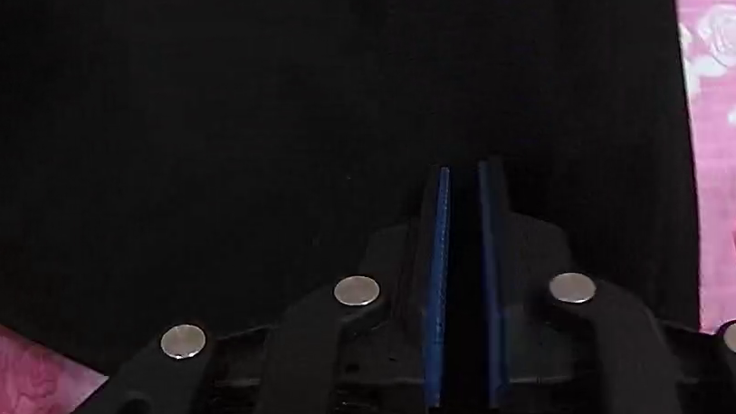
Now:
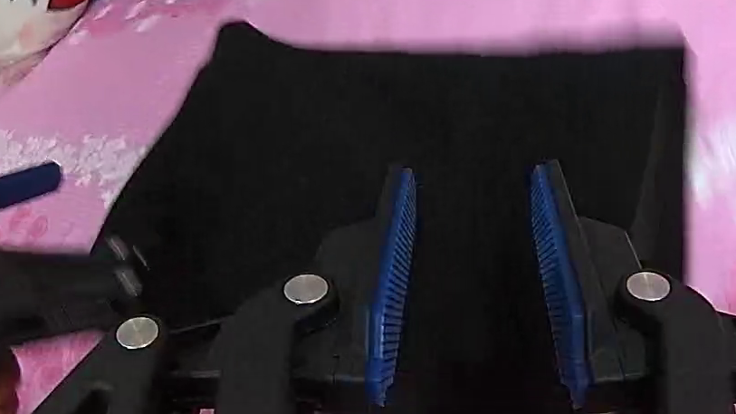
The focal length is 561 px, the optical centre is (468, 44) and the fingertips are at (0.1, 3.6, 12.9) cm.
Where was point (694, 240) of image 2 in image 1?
[692, 134]
